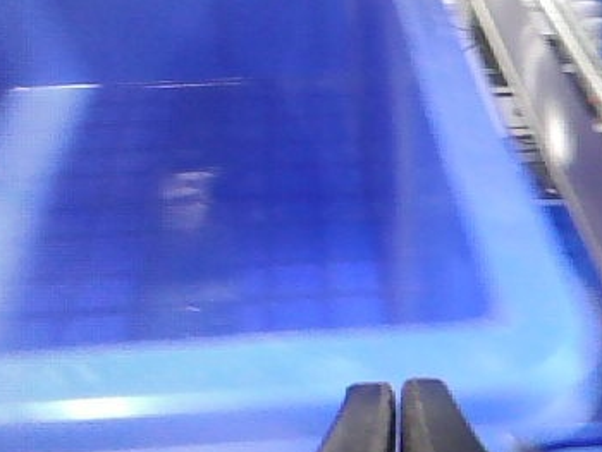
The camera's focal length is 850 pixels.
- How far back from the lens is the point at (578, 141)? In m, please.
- 0.516 m
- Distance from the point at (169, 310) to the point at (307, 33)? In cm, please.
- 26.3 cm
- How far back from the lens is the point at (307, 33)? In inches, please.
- 24.1 in
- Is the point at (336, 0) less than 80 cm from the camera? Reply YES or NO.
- YES
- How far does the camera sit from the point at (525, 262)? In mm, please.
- 188 mm
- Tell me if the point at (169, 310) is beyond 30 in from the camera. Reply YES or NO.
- NO
